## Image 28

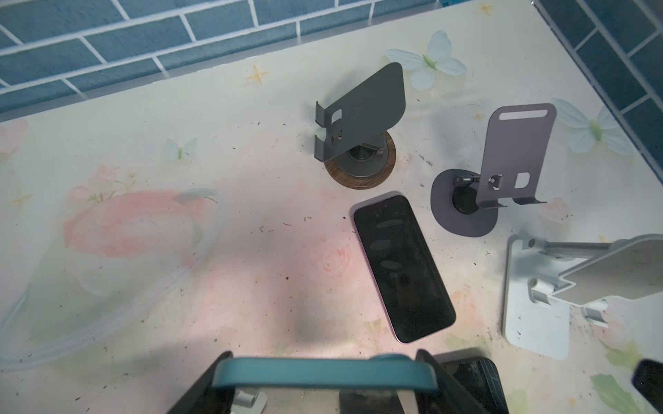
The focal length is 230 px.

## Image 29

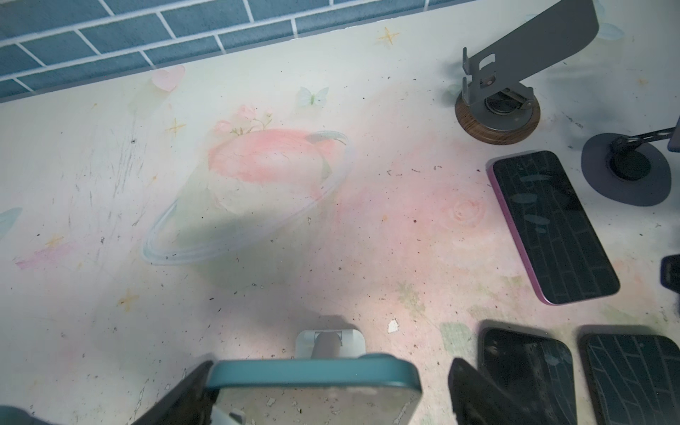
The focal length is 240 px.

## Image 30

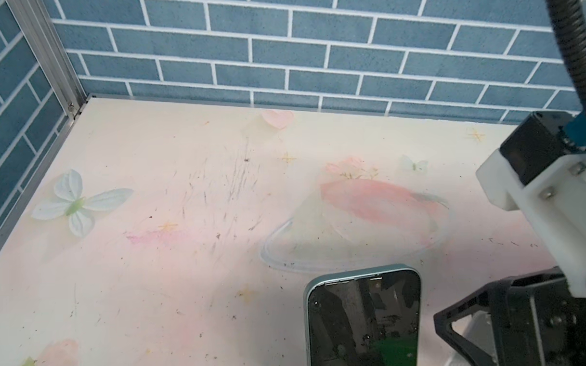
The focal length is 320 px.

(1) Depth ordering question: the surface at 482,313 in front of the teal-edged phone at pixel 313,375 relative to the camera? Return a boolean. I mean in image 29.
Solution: false
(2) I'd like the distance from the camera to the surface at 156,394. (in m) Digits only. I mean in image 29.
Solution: 0.235
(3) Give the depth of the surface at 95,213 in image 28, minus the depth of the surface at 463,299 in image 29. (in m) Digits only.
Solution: 0.050
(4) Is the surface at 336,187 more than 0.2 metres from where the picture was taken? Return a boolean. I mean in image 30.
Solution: true
